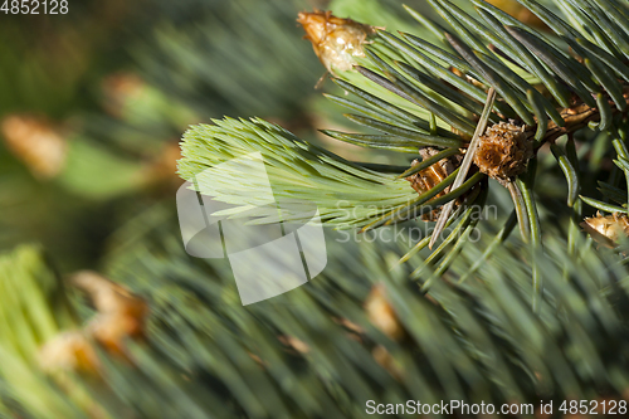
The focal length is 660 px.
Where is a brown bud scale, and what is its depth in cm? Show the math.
Position in the image: (335, 38)
Opposite edges: (298, 15), (364, 55)
Apparent size = sqrt((364 - 298)^2 + (55 - 15)^2) = 77 px
Actual size: about 1.3 cm
Distance from the camera = focal length * actual size / apparent size = 660 * 1.3 / 77 = 11.1 cm
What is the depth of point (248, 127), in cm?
9.2
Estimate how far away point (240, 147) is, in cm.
9.3
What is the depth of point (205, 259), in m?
0.120
